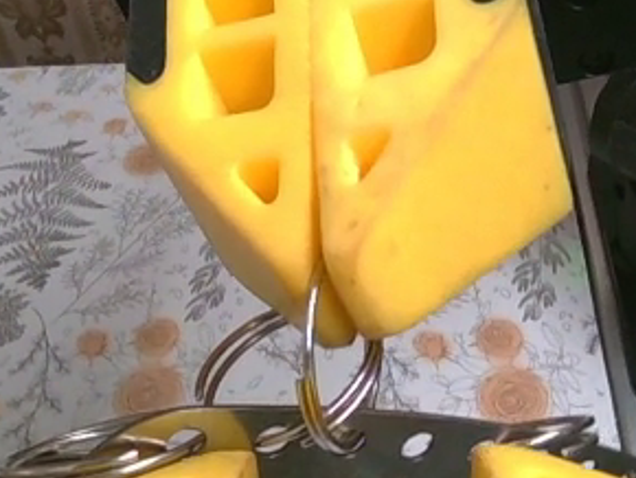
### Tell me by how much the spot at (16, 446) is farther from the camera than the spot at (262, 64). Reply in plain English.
Close to 376 millimeters.

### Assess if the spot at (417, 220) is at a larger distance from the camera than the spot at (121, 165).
No

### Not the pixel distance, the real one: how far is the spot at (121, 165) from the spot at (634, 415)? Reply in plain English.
Best guess: 400 millimeters.

